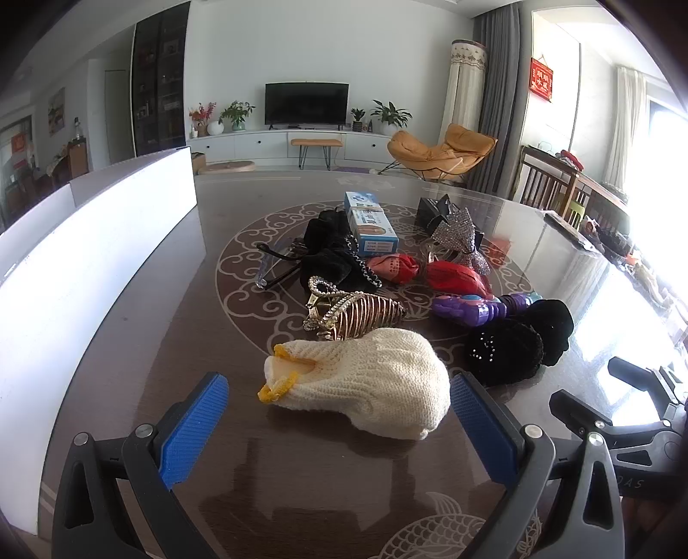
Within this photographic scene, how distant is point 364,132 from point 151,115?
2.590 m

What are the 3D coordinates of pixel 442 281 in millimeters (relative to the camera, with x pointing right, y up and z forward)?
(95, 15, 224)

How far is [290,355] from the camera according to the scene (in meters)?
0.147

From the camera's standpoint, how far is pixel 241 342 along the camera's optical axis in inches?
7.04

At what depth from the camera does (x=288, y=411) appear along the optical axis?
144mm

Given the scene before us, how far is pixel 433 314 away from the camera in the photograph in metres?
0.215

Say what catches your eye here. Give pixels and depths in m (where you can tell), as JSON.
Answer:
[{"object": "white flat-sided bin", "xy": [86, 267]}, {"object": "blue-and-white cardboard box", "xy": [369, 224], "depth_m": 0.286}, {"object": "glossy dark-brown table", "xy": [128, 344], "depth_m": 0.163}, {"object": "rhinestone-covered bow clip", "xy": [460, 237], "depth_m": 0.221}, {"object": "cream knitted pouch", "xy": [369, 382], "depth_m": 0.118}, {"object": "silver chain", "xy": [366, 272]}]

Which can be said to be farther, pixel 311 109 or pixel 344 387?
pixel 311 109

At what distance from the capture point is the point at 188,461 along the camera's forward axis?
2.56 inches

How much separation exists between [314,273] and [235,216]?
212mm

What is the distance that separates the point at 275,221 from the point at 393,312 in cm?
21.9

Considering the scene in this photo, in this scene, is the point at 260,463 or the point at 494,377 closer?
the point at 260,463

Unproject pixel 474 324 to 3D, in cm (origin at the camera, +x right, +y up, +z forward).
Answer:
(9.7, -1.8, 16.8)

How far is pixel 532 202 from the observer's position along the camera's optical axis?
1.802 m

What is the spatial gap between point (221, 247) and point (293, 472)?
0.792ft

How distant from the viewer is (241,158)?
246.4cm

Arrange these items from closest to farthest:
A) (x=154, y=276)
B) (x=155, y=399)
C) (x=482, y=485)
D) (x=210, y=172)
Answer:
(x=482, y=485) < (x=155, y=399) < (x=154, y=276) < (x=210, y=172)

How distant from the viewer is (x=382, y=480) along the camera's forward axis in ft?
0.375
